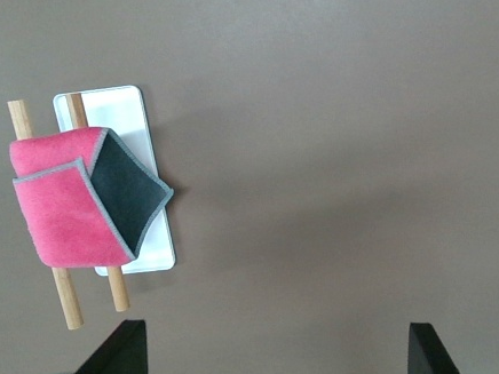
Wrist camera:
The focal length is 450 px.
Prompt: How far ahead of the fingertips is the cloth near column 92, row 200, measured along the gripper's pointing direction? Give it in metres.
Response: 0.279 metres.

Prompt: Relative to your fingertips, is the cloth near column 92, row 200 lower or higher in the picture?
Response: Higher.

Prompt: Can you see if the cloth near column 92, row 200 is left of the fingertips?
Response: Yes.

